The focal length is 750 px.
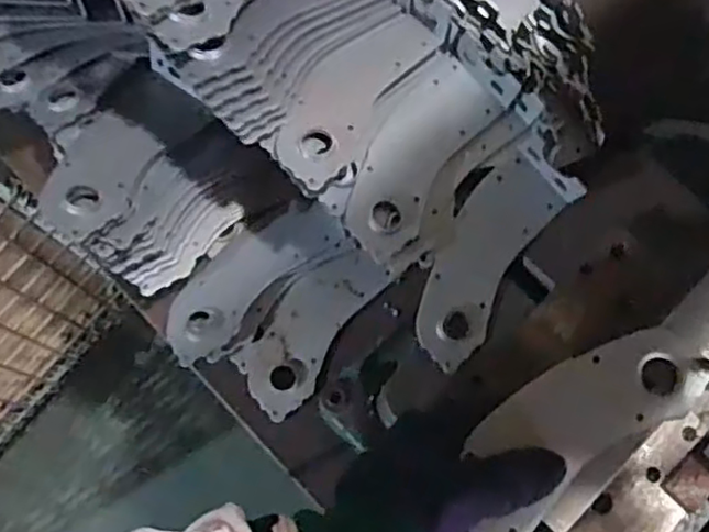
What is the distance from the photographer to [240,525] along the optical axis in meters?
0.382

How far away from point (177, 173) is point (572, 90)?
1.070ft

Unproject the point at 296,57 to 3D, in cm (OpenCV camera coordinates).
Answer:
(-3.9, -14.6, 53.6)

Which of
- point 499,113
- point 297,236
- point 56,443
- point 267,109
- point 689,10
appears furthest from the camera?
point 56,443

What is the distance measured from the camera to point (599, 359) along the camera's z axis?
1.420ft

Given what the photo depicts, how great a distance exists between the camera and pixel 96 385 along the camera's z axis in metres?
1.337

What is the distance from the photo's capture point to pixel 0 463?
4.261 feet

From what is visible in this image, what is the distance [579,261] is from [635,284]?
0.045 meters

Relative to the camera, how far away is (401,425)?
1.408 ft

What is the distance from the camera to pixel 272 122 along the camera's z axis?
532 mm

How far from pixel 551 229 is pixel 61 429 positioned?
1.038 metres

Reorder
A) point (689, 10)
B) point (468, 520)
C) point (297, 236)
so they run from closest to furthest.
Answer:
point (468, 520) < point (297, 236) < point (689, 10)

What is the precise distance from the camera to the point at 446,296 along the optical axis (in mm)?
561

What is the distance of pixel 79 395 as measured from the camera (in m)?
1.327

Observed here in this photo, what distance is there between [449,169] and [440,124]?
3.6cm

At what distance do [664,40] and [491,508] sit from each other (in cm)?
52.5

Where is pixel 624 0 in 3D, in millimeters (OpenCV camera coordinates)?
(272, -266, 735)

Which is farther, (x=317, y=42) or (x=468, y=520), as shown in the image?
(x=317, y=42)

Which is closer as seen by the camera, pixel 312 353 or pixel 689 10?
pixel 312 353

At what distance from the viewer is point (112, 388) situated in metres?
1.347

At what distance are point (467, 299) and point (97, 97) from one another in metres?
0.336

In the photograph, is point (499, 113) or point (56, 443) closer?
point (499, 113)

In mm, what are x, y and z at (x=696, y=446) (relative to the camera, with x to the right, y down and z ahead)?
(241, 127, 502)
